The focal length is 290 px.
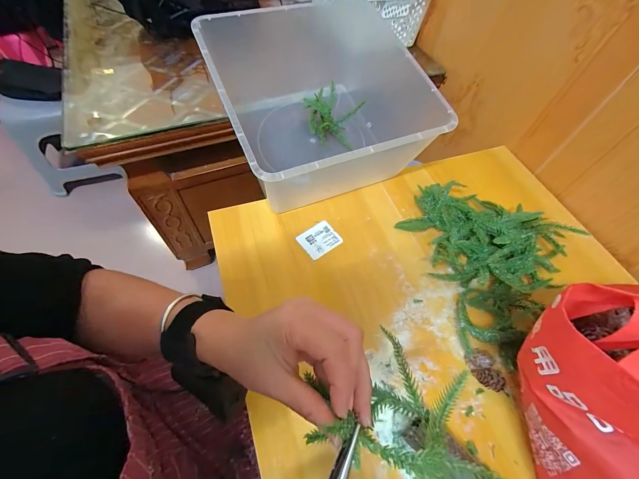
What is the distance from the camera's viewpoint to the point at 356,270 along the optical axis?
42.6 cm

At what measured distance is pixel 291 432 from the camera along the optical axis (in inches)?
12.58

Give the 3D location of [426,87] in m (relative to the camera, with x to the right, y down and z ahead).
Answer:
(0.225, -0.319, 0.610)

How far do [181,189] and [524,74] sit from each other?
76.1cm

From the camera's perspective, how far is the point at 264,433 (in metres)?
0.316

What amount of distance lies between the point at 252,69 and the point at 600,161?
2.185 ft

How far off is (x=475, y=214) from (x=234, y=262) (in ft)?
1.229

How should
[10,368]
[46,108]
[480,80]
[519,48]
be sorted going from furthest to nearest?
[46,108], [480,80], [519,48], [10,368]

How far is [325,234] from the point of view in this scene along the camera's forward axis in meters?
0.458

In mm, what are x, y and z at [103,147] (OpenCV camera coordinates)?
(-369, -158, 498)

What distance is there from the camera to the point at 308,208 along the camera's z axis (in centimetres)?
48.4

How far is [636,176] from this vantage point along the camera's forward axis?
1.426 ft

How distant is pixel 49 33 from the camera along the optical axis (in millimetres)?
1104

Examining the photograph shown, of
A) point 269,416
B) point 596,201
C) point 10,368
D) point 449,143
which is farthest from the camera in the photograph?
point 449,143

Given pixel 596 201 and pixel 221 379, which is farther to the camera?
pixel 596 201

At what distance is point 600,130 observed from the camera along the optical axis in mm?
454

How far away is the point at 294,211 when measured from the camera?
480 millimetres

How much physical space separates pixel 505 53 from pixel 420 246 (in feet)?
1.545

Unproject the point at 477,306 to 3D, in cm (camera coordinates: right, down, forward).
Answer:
(22.2, 9.3, 40.8)

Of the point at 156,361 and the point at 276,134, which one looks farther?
the point at 276,134

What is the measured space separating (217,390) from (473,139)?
0.740 m

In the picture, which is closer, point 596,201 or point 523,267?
point 523,267

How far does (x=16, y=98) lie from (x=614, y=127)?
152.4 centimetres
